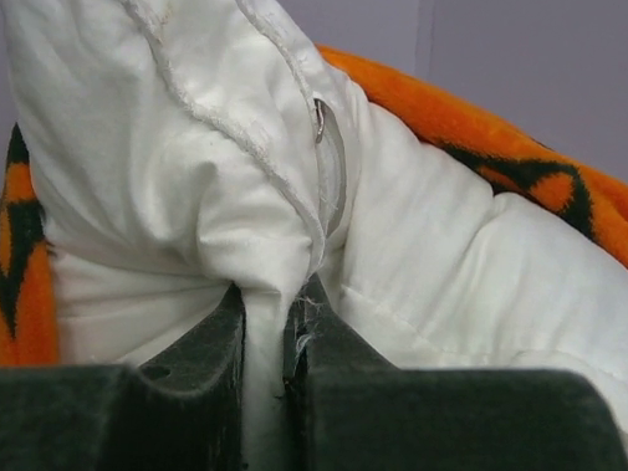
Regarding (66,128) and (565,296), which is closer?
(66,128)

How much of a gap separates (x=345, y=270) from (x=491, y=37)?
63.1cm

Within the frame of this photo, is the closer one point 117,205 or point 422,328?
point 117,205

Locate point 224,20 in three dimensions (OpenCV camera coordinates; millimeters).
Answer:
(-24, -58, 128)

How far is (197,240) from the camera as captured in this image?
118 millimetres

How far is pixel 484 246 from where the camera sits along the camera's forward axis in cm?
17.9

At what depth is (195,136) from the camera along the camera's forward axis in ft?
0.390

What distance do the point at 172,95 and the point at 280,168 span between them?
3.3cm

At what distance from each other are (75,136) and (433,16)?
741mm

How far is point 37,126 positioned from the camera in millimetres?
128

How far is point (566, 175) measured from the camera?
0.200m

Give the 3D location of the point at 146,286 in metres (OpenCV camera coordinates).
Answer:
(-0.049, 0.015, 0.141)

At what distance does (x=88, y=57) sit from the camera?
0.119 metres

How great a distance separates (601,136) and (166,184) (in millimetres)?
605

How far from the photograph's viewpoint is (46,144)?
0.427 ft

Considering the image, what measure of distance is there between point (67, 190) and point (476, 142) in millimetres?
153

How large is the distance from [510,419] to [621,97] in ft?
2.075

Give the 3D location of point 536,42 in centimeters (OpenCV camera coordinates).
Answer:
(28.2, -24.4, 61.3)

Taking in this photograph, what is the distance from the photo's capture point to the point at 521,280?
17.6cm

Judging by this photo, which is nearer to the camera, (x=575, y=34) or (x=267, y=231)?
(x=267, y=231)

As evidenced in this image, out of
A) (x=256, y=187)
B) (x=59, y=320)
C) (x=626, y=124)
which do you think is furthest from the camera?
(x=626, y=124)

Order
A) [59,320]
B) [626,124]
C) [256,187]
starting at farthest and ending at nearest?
[626,124] → [59,320] → [256,187]

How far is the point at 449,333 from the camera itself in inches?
6.43
